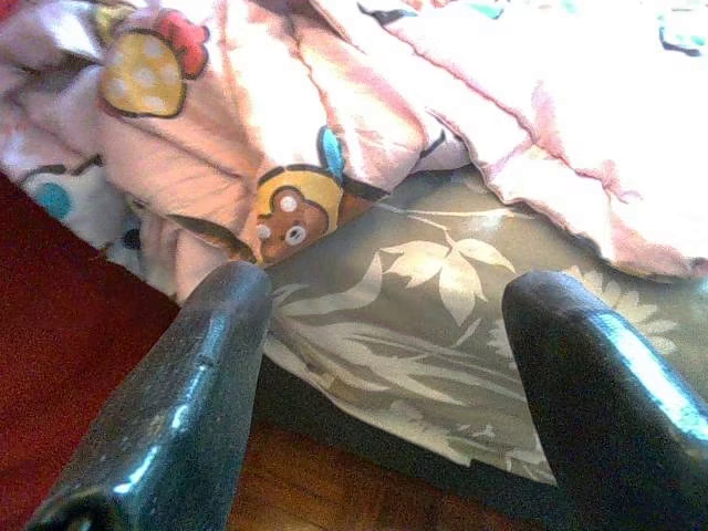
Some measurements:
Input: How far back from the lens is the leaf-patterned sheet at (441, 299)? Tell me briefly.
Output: Along the camera's viewing axis, the leaf-patterned sheet at (441, 299) is 30.7 centimeters out.
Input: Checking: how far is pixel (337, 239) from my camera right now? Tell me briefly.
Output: From the lens, pixel (337, 239) is about 31.8 centimeters away.
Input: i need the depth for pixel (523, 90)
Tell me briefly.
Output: In this image, the depth of pixel (523, 90) is roughly 31.6 centimeters.
